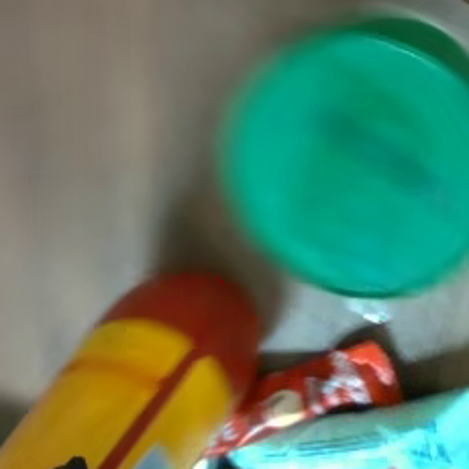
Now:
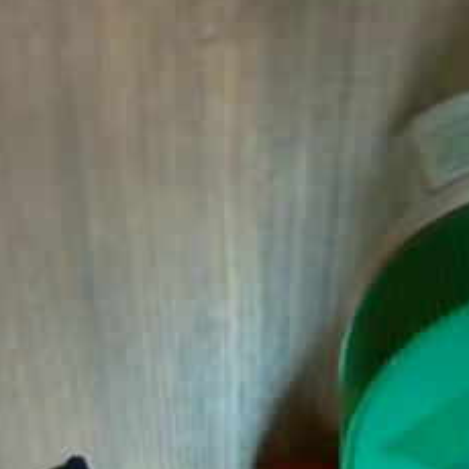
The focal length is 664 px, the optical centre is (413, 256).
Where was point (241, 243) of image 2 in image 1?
[148, 77]
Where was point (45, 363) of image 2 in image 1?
out of view
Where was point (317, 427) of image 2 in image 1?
[204, 238]
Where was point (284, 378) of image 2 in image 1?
[179, 194]
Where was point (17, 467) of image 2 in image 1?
out of view
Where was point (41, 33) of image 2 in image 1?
out of view
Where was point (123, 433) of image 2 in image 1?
[52, 238]
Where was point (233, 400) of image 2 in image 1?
[139, 212]
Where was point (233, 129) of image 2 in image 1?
out of view
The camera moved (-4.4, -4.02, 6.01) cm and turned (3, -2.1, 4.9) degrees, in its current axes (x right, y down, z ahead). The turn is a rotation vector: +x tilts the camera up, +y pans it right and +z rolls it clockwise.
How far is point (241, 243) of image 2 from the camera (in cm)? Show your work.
In image 1: (148, 77)
Lens distortion: small
Corrected for the turn = (148, 77) rotated by (-3, 2.1, -4.9) degrees = (166, 138)
Shift in y = 138 - 243 = -105 px
Pixels from centre = 138 - 256 = -118 px
Depth = (focal length · move down - pixels from centre · move ahead) / shift = (664 · (-4.02) - (-118) · 6.01) / (-105) = (-2669.28 - (-709.18)) / (-105) = -1960.1 / (-105) = 18.7 cm
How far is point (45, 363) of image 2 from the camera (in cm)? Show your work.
In image 1: out of view, so can't triangulate
Depth ≈ 21.7 cm
